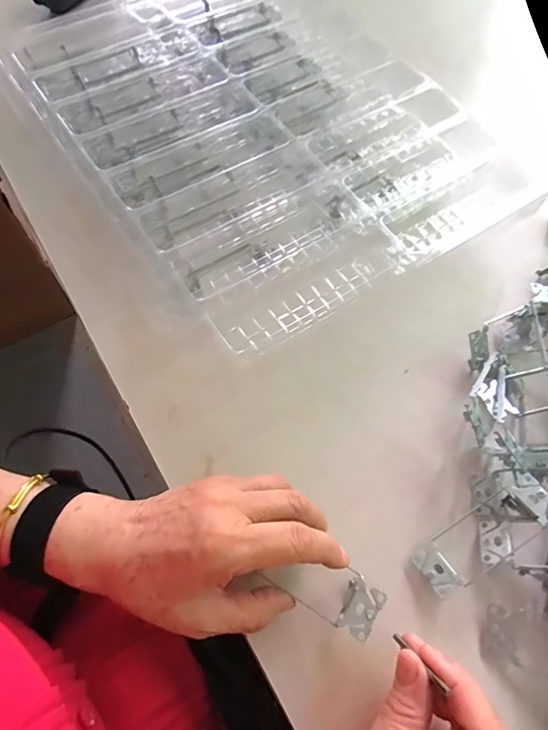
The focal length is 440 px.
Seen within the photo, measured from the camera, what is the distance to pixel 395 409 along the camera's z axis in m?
0.363

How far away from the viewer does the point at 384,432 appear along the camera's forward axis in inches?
13.99

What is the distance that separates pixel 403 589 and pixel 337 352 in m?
0.184

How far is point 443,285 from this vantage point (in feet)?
1.364

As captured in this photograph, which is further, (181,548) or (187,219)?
(187,219)

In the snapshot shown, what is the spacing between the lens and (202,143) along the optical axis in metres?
0.433

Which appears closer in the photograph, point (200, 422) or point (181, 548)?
point (181, 548)

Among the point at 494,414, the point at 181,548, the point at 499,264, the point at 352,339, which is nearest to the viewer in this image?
the point at 181,548

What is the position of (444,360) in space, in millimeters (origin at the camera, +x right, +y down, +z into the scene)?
(150, -3, 391)

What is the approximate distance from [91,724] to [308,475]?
202mm

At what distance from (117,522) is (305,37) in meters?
0.555

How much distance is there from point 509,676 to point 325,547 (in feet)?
0.511

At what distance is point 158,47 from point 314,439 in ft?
1.484

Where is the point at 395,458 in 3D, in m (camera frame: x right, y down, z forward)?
(0.097, 0.075, 0.348)

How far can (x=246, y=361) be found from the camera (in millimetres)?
353

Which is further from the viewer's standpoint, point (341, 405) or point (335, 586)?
point (341, 405)

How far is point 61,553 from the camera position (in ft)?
0.827

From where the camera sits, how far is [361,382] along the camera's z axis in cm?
36.6

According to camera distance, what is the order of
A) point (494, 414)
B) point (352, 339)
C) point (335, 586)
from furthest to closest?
1. point (352, 339)
2. point (494, 414)
3. point (335, 586)

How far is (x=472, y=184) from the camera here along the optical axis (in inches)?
16.97

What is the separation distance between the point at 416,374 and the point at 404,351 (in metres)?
0.023

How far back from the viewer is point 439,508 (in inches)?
12.99

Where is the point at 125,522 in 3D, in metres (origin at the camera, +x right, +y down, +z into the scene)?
(-0.091, 0.097, 0.264)
